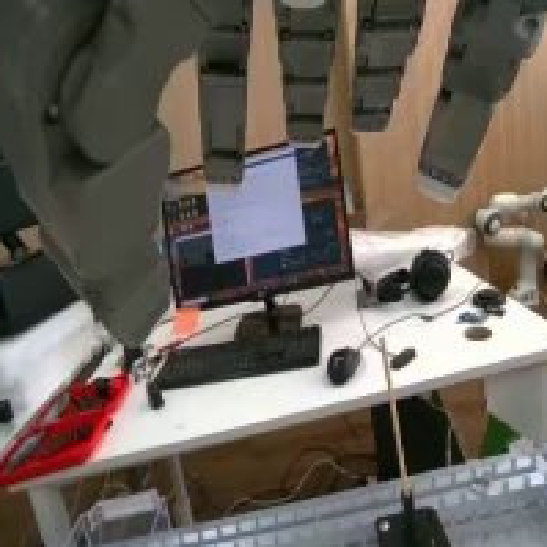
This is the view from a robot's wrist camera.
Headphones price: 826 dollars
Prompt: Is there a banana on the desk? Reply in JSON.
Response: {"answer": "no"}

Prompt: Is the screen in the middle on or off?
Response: The screen is on.

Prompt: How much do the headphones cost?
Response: The headphones cost 826 dollars.

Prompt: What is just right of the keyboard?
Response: A black computer mouse.

Prompt: How far does the camera sit from pixel (240, 273) (metres)? Leave out the unit.
Response: 1.102

